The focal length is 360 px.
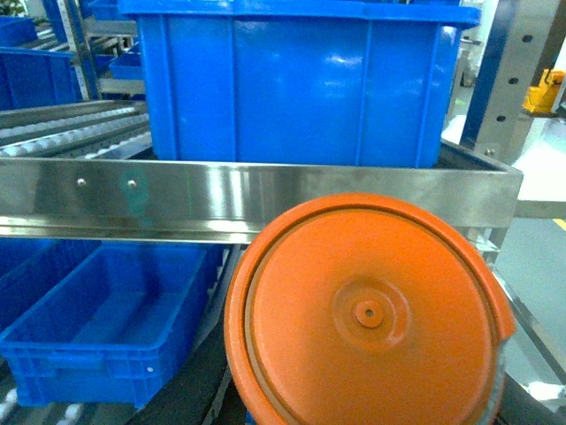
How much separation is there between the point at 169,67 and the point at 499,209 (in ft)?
1.276

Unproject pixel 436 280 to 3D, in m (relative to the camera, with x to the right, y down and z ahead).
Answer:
(0.027, 0.011, 0.066)

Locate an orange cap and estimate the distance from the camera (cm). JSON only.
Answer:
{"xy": [368, 313], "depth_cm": 6.4}

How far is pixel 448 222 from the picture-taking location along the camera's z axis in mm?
408

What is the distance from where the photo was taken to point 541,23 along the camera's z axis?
42.8 centimetres

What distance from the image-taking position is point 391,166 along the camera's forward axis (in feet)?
1.294

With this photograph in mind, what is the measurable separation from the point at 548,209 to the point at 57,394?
1019 millimetres

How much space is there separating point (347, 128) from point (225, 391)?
346 mm

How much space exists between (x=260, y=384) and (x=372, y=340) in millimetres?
21

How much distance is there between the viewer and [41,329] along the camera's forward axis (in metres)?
0.780

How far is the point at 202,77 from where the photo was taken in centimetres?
35.9

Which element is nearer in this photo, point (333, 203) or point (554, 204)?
point (333, 203)

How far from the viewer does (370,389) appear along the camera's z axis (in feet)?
0.206

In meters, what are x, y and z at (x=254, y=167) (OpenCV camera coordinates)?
(-0.037, -0.056, 0.375)

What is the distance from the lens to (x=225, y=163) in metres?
0.375

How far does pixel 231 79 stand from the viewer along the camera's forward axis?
14.01 inches

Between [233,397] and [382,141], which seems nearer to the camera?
[233,397]

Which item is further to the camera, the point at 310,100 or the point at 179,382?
the point at 310,100
